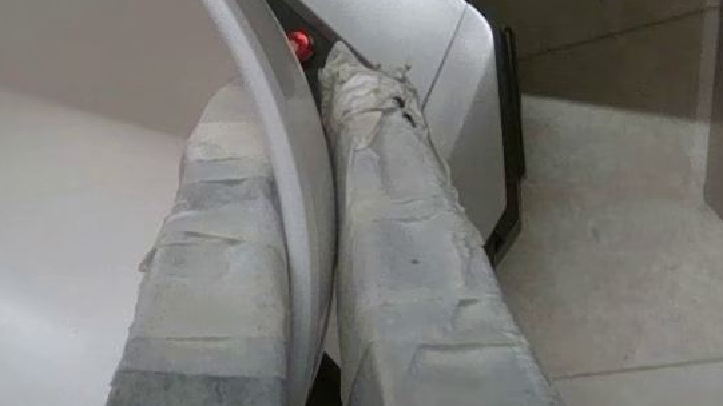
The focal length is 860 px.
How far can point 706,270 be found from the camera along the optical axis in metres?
0.860

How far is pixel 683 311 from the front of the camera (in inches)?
34.08

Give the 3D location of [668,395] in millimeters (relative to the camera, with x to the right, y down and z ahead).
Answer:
(281, 177, 867)

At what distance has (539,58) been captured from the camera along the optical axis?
0.903 meters

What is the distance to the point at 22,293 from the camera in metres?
0.227

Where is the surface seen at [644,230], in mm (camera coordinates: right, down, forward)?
(266, 24, 876)

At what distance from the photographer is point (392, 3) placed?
68.3cm

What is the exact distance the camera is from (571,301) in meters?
0.894

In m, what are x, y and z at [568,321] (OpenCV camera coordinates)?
(0.198, 0.114, 0.895)

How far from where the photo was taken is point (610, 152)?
0.886 meters

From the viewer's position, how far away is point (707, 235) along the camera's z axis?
86.1 cm

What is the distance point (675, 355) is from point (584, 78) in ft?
0.906

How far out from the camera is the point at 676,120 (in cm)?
86.7
